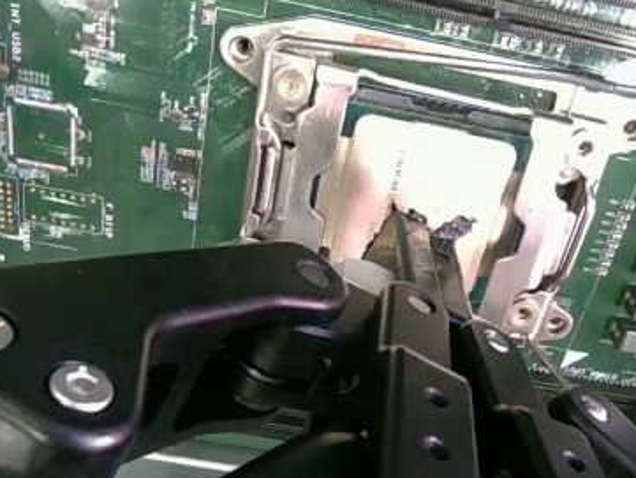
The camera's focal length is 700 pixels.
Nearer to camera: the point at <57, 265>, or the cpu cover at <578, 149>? The point at <57, 265>.
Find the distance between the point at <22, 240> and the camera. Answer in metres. ~0.188 metres.
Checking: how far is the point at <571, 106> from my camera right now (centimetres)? ~16.2 centimetres.
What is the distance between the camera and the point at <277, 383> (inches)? ~4.2 inches.
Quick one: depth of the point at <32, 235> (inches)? ~7.4 inches.
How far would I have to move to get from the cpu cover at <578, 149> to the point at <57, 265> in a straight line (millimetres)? ~123 millimetres.
